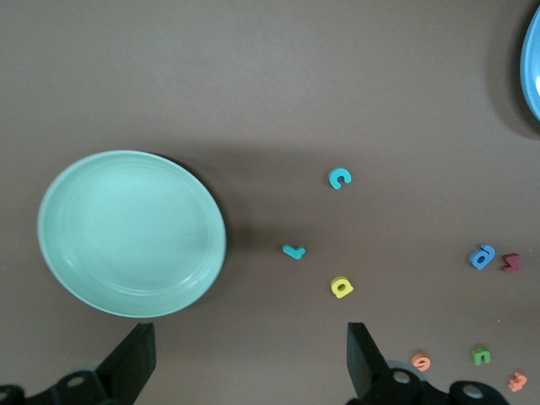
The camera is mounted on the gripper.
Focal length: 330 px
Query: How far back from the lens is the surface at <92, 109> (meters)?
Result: Maybe 0.340 m.
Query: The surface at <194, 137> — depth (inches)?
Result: Roughly 14.1 in.
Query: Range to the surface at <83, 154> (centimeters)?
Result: Around 35.3 cm.
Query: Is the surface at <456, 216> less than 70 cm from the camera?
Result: yes
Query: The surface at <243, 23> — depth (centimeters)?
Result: Somewhere near 32.9 cm.
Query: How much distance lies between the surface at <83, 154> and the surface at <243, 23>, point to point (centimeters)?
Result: Around 21.9 cm.
